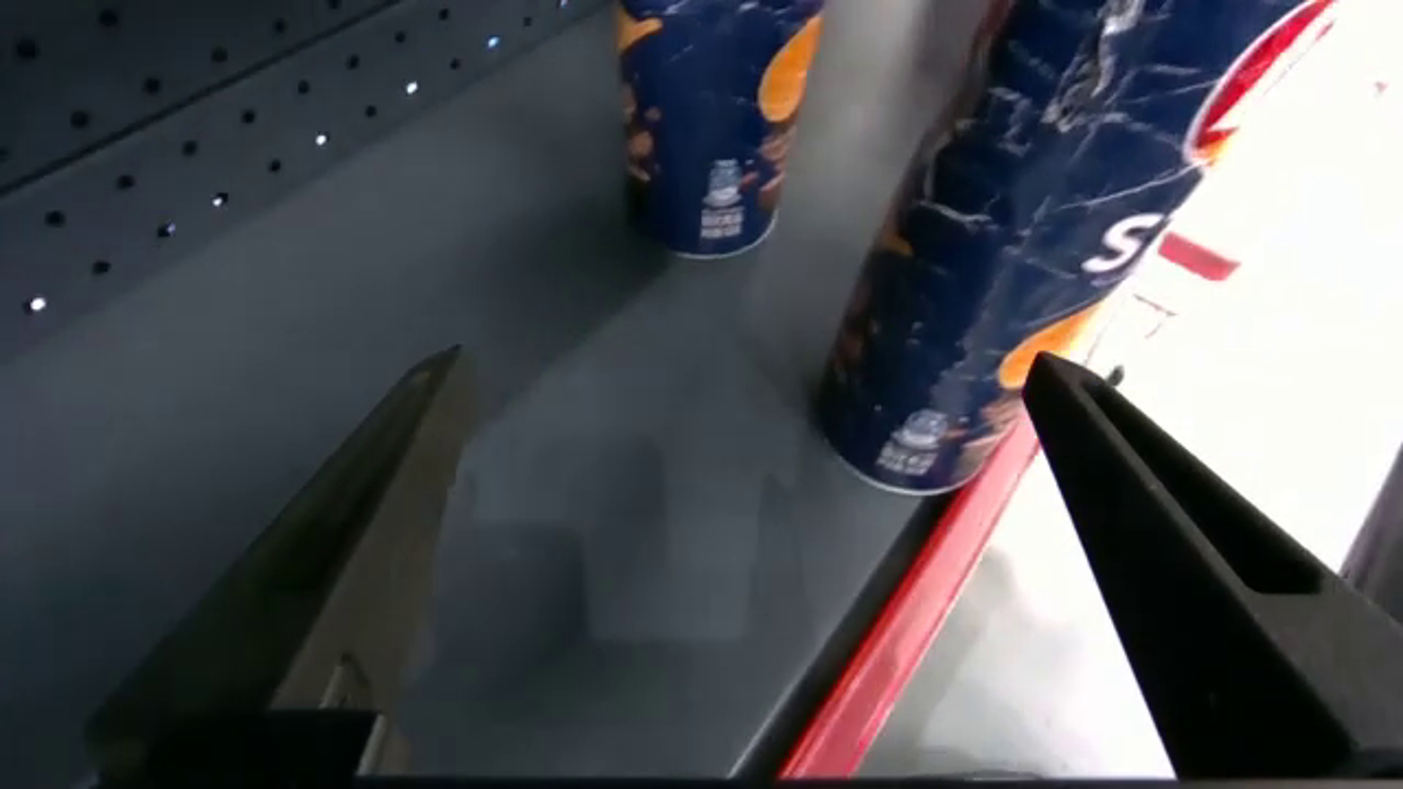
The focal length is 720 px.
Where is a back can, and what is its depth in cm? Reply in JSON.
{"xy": [1084, 130], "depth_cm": 14.4}
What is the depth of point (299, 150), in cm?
31.3
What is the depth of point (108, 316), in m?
0.28
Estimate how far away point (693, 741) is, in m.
0.20
